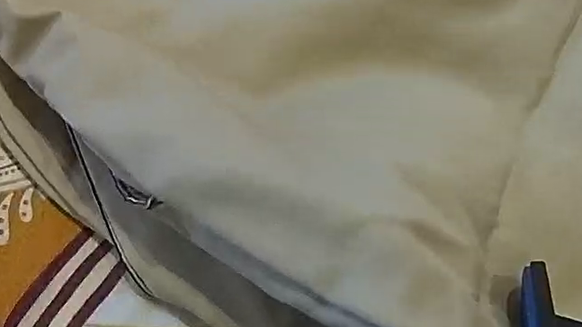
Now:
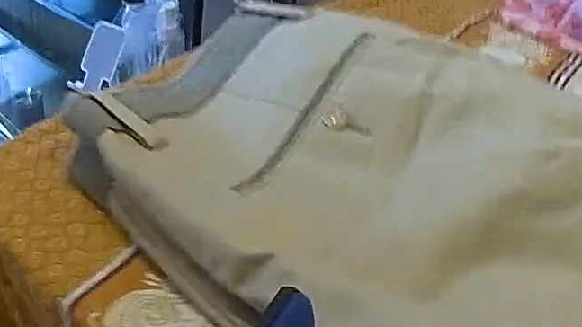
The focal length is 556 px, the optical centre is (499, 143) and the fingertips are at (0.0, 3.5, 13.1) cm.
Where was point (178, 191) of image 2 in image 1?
out of view
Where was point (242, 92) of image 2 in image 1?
out of view
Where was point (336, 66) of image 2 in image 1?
out of view
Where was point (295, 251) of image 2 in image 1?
[99, 17]
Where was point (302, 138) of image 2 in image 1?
out of view
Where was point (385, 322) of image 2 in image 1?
[188, 112]
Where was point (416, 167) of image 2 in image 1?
out of view
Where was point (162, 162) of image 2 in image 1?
out of view
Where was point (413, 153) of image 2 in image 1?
out of view
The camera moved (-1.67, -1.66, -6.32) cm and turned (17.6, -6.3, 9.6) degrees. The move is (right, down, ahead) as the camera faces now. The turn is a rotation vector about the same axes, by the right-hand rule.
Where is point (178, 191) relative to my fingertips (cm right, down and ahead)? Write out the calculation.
In image 1: out of view, so can't triangulate
Depth by eye ~ 18.5 cm
Right of the camera ~ -12.2 cm
Down from the camera ~ 1.8 cm
Offset = (right, down, depth) - fingertips = (-12.2, 1.8, 18.5) - (0.0, 3.5, 13.1) = (-12.2, -1.7, 5.4) cm
Between the fingers? no
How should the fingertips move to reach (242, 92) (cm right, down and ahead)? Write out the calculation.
In image 1: out of view, so can't triangulate
Depth by eye ~ 26.4 cm
Right of the camera ~ -13.2 cm
Down from the camera ~ -2.7 cm
Offset = (right, down, depth) - fingertips = (-13.2, -2.7, 26.4) - (0.0, 3.5, 13.1) = (-13.2, -6.2, 13.3) cm
Between the fingers? no
